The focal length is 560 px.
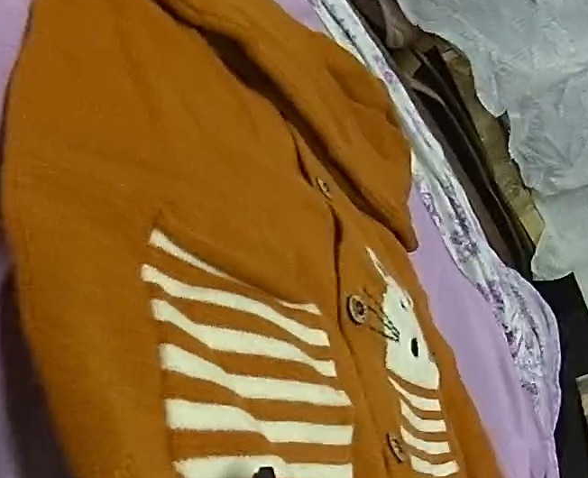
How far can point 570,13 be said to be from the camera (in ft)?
2.224

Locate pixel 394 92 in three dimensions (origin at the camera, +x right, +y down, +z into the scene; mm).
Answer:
(108, -157, 570)

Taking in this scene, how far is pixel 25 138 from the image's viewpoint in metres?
0.115

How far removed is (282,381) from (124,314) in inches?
2.35

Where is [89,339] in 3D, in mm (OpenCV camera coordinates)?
(-39, 19, 101)

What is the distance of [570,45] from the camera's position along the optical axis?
27.58 inches

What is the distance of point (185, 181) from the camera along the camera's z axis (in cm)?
16.1

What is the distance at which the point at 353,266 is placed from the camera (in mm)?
252

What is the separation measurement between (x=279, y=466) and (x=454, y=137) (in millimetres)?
788

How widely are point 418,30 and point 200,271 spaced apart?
0.715 m

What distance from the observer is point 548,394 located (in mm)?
840

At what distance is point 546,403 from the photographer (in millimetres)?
809

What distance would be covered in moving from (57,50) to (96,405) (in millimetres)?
102

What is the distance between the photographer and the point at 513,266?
1020mm

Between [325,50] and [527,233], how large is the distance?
734 millimetres

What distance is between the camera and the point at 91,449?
0.287 feet

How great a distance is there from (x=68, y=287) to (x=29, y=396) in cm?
2.3

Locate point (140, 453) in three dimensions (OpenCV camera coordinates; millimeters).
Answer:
(-28, 40, 96)

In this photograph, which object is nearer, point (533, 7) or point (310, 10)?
point (310, 10)

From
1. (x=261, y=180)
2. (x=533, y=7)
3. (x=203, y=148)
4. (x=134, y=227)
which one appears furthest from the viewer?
(x=533, y=7)

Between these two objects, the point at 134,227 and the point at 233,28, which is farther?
the point at 233,28

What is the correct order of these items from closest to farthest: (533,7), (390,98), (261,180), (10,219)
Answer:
(10,219) < (261,180) < (390,98) < (533,7)

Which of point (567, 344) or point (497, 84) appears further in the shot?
point (567, 344)
